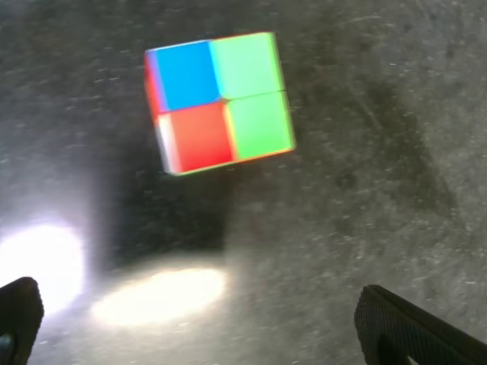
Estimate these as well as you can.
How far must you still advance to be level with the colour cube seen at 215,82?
60 millimetres.

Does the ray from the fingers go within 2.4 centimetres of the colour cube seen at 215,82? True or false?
False.

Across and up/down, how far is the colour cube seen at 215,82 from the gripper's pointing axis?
5 millimetres right / 48 millimetres up.

